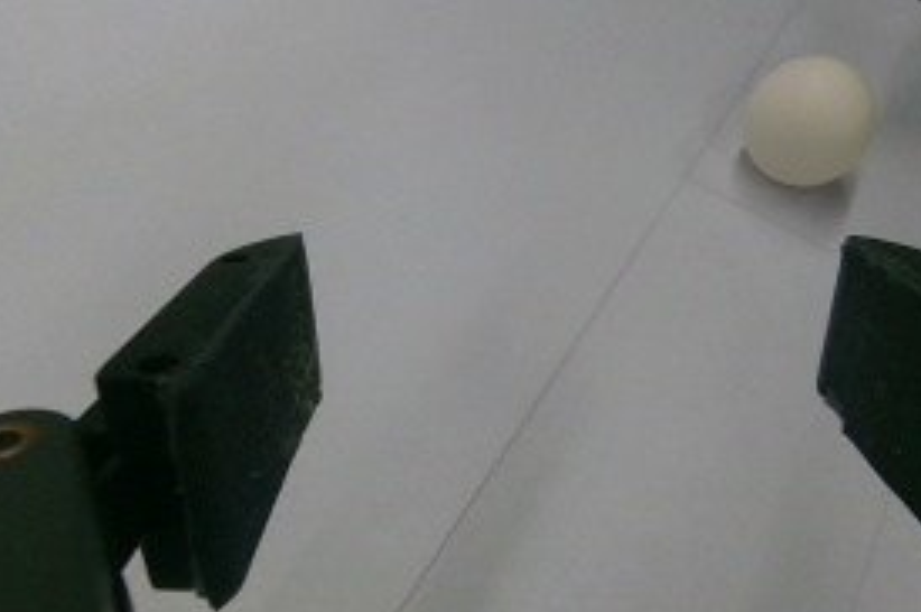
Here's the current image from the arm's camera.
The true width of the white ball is 0.036m.
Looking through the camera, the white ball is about 0.217m away.
